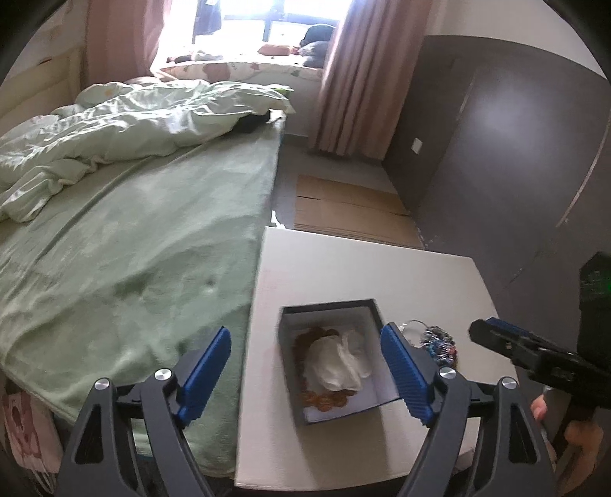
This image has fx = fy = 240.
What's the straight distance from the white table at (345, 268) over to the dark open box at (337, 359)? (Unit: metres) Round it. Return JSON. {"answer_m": 0.16}
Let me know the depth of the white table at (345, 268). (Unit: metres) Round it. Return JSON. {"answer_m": 0.36}
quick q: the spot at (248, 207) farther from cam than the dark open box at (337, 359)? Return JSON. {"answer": true}
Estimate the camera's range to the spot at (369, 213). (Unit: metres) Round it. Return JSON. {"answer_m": 1.28}
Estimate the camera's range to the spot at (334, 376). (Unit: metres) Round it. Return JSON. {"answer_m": 0.21}
